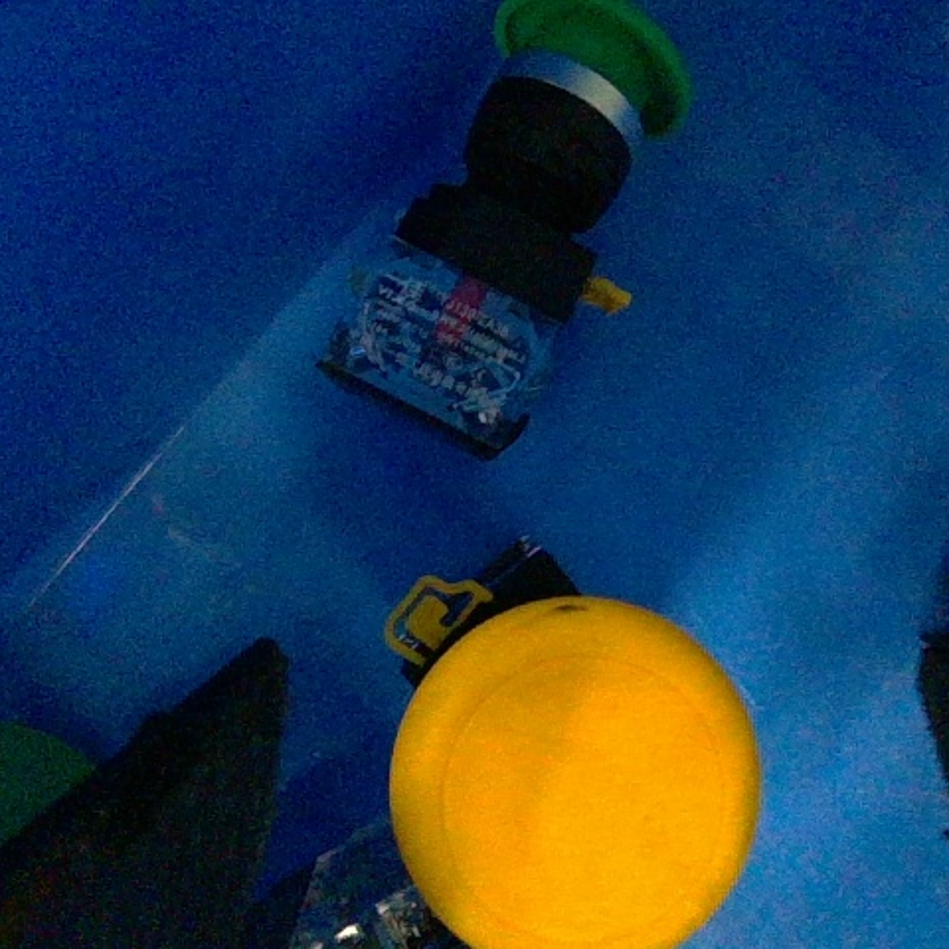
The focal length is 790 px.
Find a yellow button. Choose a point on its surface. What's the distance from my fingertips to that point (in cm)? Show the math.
Where the fingertips would meet: pixel (586, 654), depth: about 10.2 cm
Yellow button: pixel (576, 774), depth: about 7.6 cm
Ahead = object depth - fingertip depth = 7.6 - 10.2 = -2.6 cm
Right of the fingertips: about -0.3 cm
Down from the fingertips: about 0.6 cm
Straight-line distance = sqrt(ahead^2 + right^2 + down^2) = sqrt((-2.6)^2 + (-0.3)^2 + 0.6^2) = 2.7 cm
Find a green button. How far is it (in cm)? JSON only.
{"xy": [538, 139], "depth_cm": 12.8}
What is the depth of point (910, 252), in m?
0.17
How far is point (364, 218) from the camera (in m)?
0.16
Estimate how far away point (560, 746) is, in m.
0.08
